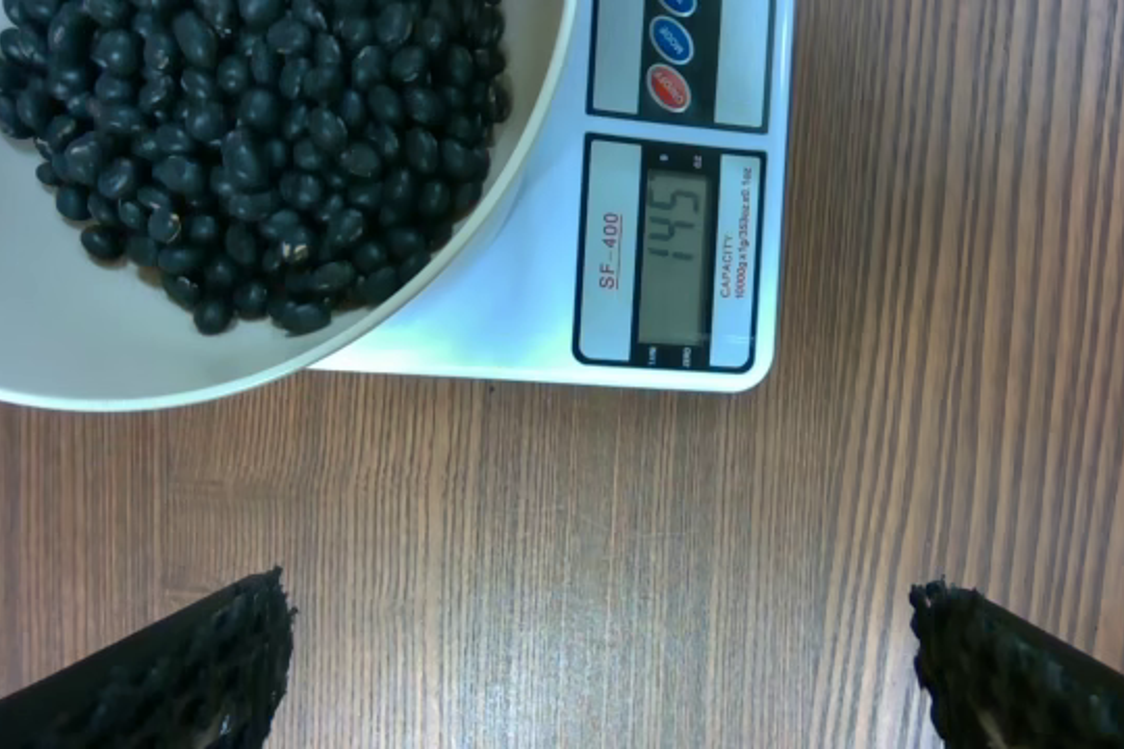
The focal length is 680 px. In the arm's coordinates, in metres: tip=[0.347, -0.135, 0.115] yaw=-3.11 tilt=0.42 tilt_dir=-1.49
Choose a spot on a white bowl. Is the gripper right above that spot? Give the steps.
White bowl: pixel (73, 340)
Where the gripper would land: (623, 467)
Error right in the picture ≈ -0.120 m
Error up in the picture ≈ 0.038 m
Picture right, in the arm's axes = (cos(yaw), sin(yaw)) = (cos(-3.11), sin(-3.11)) = (-1.000, -0.032)
Picture up, in the arm's axes = (-sin(yaw), cos(yaw)) = (0.032, -1.000)
Move = error right × picture right + error up × picture up = -0.120 × (-1.000, -0.032) + 0.038 × (0.032, -1.000) = (0.121, -0.034) m
New position = tip + move = (0.347, -0.135) + (0.121, -0.034) = (0.468, -0.169) m
Length of the move = √(0.121² + (-0.034)²) = 0.126 m
Lined up (within 0.02 m)? 0.126 ≥ 0.02, so no
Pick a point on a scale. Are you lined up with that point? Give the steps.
Scale: pixel (615, 294)
Where the gripper would land: (623, 467)
Error right in the picture ≈ -0.003 m
Error up in the picture ≈ 0.054 m
Picture right, in the arm's axes = (cos(yaw), sin(yaw)) = (cos(-3.11), sin(-3.11)) = (-1.000, -0.032)
Picture up, in the arm's axes = (-sin(yaw), cos(yaw)) = (0.032, -1.000)
Move = error right × picture right + error up × picture up = -0.003 × (-1.000, -0.032) + 0.054 × (0.032, -1.000) = (0.005, -0.054) m
New position = tip + move = (0.347, -0.135) + (0.005, -0.054) = (0.352, -0.189) m
Length of the move = √(0.005² + (-0.054)²) = 0.054 m
Lined up (within 0.02 m)? 0.054 ≥ 0.02, so no
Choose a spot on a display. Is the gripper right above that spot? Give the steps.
Display: pixel (671, 323)
Where the gripper would land: (623, 467)
Error right in the picture ≈ 0.013 m
Error up in the picture ≈ 0.046 m
Picture right, in the arm's axes = (cos(yaw), sin(yaw)) = (cos(-3.11), sin(-3.11)) = (-1.000, -0.032)
Picture up, in the arm's axes = (-sin(yaw), cos(yaw)) = (0.032, -1.000)
Move = error right × picture right + error up × picture up = 0.013 × (-1.000, -0.032) + 0.046 × (0.032, -1.000) = (-0.012, -0.046) m
New position = tip + move = (0.347, -0.135) + (-0.012, -0.046) = (0.335, -0.181) m
Length of the move = √((-0.012)² + (-0.046)²) = 0.048 m
Lined up (within 0.02 m)? 0.048 ≥ 0.02, so no
